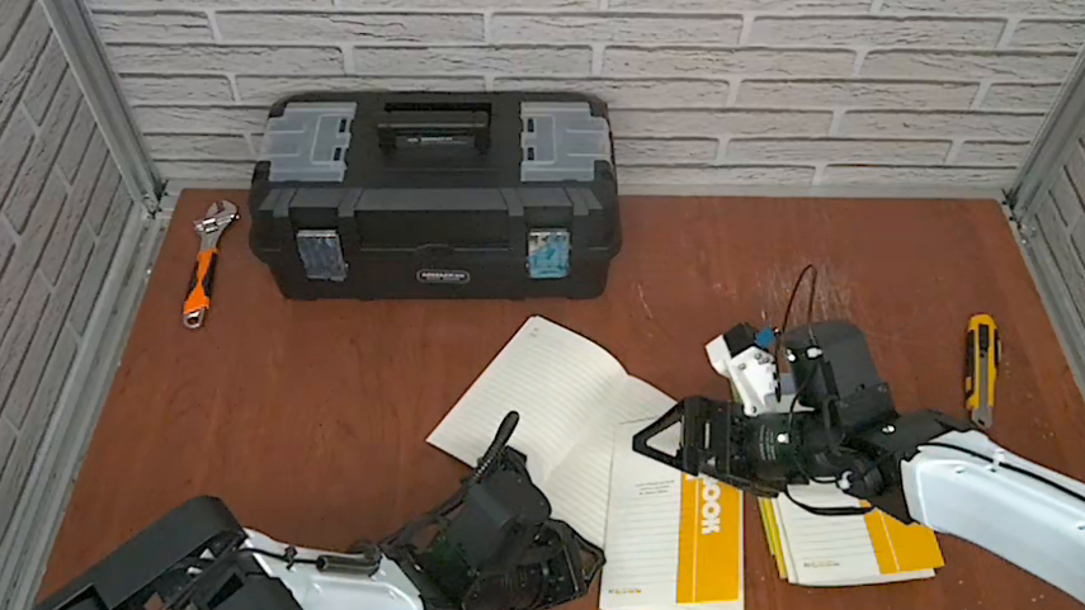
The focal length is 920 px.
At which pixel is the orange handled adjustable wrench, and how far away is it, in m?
(199, 288), 1.109 m
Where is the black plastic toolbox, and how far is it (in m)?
(355, 194), 0.980 m
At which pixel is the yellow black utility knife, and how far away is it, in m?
(982, 331), 1.074 m
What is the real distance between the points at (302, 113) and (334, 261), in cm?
18.2
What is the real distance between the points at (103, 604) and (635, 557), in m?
0.531
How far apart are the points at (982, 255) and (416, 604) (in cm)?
88.0
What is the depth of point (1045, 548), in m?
0.541
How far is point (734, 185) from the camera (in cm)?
126.4
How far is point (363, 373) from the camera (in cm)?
104.7
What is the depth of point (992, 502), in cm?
57.3
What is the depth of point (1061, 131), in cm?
115.6
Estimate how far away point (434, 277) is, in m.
1.062
